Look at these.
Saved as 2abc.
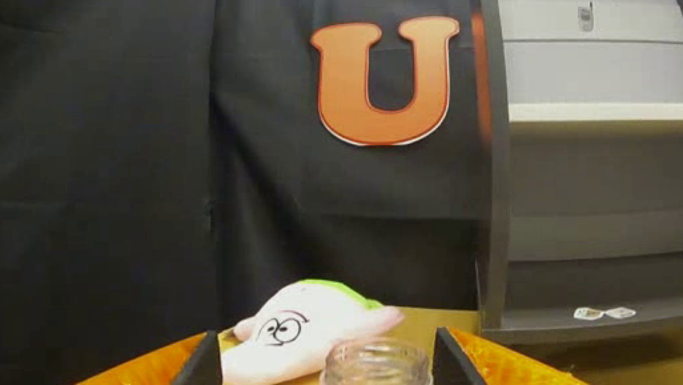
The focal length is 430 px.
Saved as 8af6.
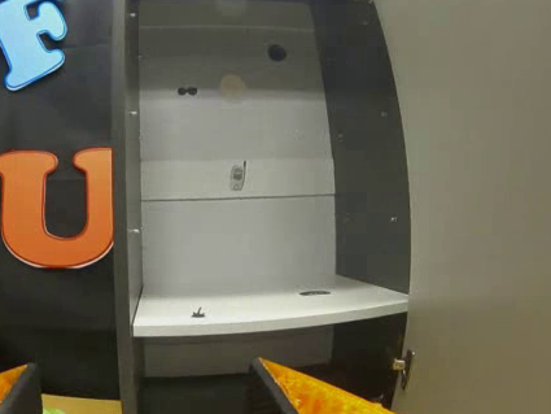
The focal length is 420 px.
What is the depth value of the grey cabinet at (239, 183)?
69.7 cm.

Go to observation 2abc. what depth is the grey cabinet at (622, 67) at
49.4 cm.

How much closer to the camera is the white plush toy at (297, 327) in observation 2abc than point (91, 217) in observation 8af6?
33.0 cm.

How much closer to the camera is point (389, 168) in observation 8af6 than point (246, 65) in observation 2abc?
31.1 cm.

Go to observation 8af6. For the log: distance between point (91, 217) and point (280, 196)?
39.3 cm.

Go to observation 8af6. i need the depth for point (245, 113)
71.0 cm.

